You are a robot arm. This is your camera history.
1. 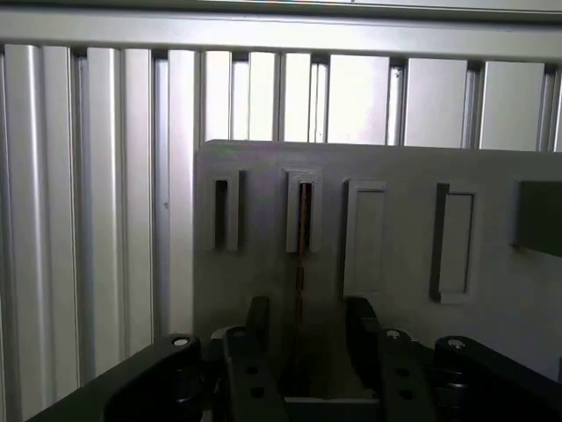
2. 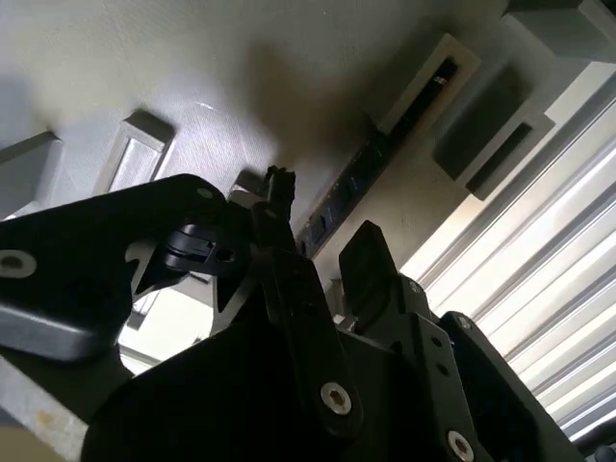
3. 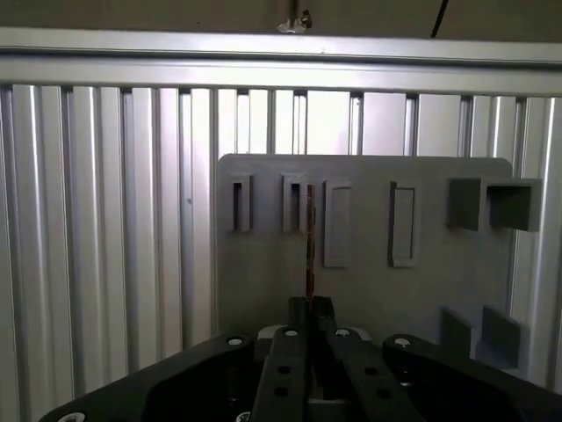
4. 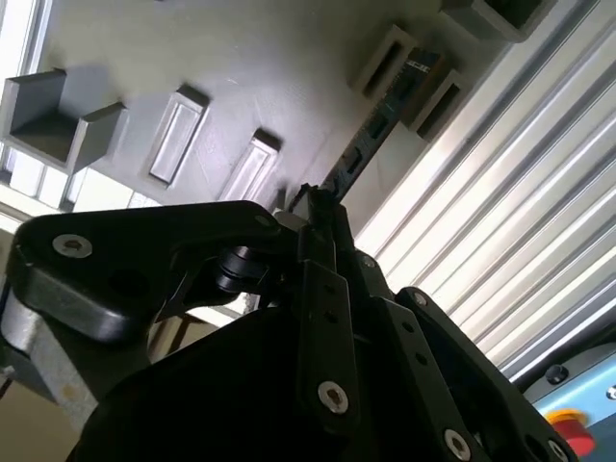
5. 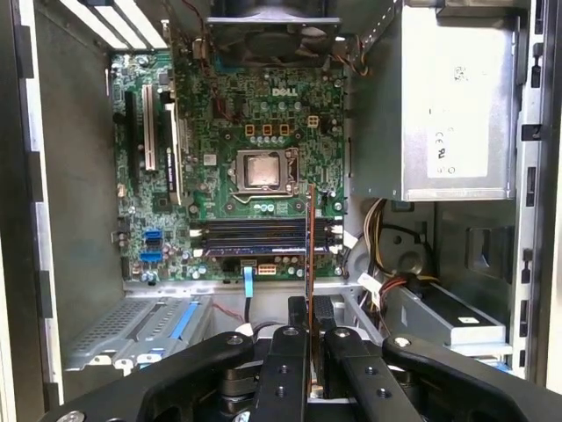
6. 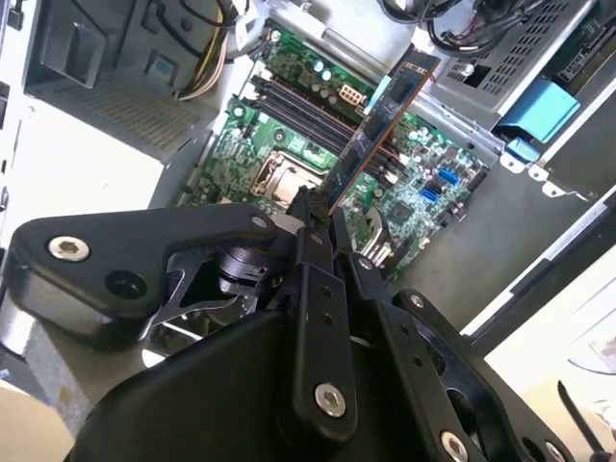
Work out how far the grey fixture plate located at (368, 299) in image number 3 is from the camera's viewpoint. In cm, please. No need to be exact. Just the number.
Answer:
24
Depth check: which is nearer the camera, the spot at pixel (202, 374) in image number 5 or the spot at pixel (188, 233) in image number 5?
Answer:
spot at pixel (202, 374) in image number 5
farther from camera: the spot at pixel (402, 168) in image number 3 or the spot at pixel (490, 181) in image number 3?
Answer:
spot at pixel (402, 168) in image number 3
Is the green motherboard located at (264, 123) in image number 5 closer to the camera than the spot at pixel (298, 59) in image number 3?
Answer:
Nope.
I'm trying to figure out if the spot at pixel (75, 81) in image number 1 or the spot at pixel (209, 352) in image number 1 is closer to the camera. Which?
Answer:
spot at pixel (209, 352) in image number 1
